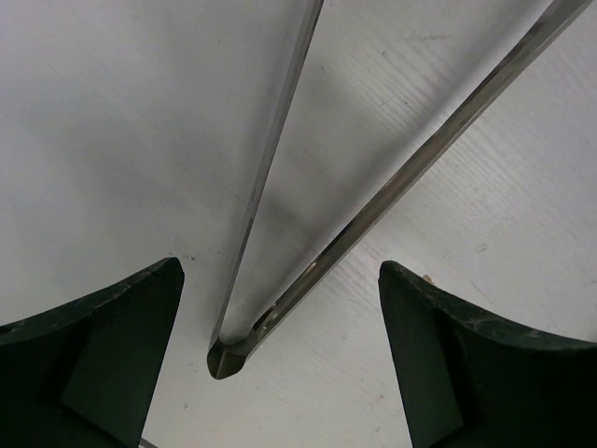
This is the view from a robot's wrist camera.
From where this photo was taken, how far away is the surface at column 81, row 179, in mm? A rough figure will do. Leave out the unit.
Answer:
176
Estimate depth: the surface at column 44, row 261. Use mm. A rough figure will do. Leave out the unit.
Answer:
196
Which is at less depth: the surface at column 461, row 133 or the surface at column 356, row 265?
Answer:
surface at column 461, row 133
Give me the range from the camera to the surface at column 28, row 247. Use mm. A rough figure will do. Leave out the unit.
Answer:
194
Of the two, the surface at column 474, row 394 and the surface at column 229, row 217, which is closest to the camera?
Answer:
surface at column 474, row 394
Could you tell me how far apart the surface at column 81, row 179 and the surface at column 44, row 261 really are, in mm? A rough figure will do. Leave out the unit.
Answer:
56
